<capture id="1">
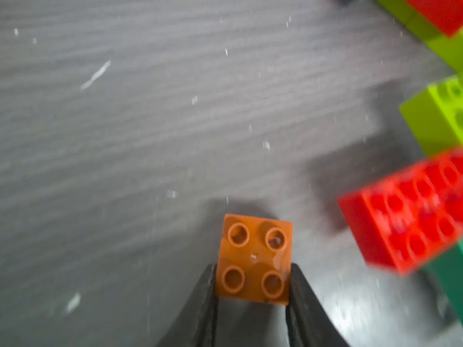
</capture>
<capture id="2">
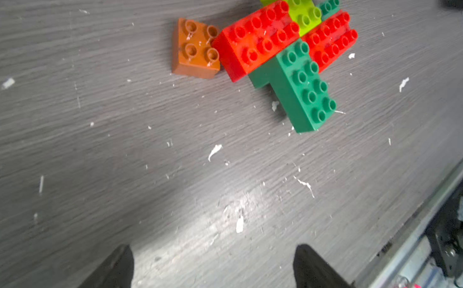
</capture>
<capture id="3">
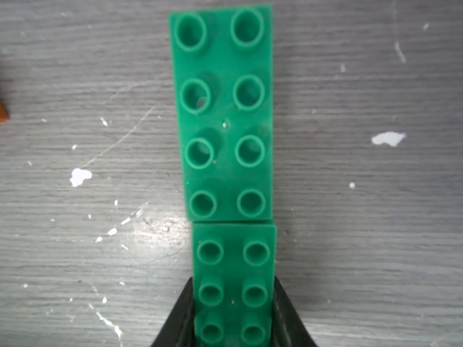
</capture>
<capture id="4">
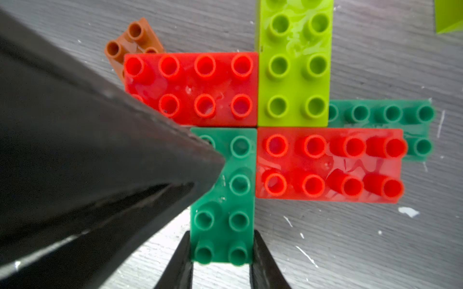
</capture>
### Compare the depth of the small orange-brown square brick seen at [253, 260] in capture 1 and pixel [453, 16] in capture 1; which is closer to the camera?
The small orange-brown square brick seen at [253, 260] in capture 1.

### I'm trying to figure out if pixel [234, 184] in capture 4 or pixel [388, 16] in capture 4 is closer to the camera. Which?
Pixel [234, 184] in capture 4.

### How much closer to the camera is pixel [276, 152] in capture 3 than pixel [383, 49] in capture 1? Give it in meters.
0.063 m.

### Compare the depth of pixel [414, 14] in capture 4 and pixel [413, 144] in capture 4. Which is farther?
Pixel [414, 14] in capture 4.

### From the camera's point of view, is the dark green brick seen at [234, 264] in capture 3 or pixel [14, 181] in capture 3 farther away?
Pixel [14, 181] in capture 3.

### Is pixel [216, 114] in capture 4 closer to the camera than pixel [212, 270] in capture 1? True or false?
True.

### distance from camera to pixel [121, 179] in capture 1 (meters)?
Approximately 0.110 m.

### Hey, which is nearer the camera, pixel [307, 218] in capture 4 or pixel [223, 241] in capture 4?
Pixel [223, 241] in capture 4.

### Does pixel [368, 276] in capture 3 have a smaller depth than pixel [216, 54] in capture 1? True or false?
True.

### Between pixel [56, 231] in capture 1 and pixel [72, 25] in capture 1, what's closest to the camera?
Pixel [56, 231] in capture 1.

